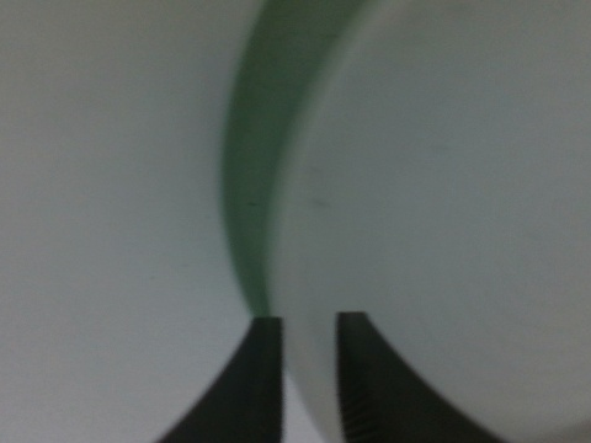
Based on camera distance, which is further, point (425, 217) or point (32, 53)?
point (425, 217)

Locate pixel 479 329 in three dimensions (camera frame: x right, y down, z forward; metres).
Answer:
(0.064, 0.037, 0.194)

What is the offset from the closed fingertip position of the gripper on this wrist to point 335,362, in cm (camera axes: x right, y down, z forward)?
(1.2, 1.8, 7.5)

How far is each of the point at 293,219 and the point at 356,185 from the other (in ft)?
0.077

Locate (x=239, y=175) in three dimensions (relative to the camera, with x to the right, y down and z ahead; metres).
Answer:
(-0.018, -0.014, 0.174)

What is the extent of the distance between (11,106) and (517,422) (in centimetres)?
19.7

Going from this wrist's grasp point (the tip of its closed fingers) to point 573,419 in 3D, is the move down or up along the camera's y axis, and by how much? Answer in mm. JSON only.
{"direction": "down", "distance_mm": 42}

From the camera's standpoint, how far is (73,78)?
0.508 feet

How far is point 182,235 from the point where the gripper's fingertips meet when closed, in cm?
7.1

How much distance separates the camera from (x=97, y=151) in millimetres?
161

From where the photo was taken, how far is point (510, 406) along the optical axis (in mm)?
203

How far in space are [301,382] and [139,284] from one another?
6.6 cm

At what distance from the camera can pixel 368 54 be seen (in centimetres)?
17.1

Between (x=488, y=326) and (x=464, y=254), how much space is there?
0.092ft

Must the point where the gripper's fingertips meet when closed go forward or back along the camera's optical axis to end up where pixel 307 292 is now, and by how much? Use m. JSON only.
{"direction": "forward", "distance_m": 0.066}

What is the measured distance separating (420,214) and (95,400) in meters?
0.123

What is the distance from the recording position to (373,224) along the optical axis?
18.5 centimetres

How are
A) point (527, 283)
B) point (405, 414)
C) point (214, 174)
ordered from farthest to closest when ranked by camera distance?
1. point (527, 283)
2. point (214, 174)
3. point (405, 414)

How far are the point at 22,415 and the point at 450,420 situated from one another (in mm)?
152

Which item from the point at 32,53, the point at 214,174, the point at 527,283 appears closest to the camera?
the point at 32,53

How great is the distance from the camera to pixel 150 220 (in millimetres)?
170

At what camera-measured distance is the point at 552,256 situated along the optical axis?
0.627ft

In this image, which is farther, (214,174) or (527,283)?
(527,283)

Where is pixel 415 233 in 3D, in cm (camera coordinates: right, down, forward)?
(4.0, 0.4, 18.7)

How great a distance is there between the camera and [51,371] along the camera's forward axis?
17.5 centimetres

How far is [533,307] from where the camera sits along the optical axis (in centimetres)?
19.5
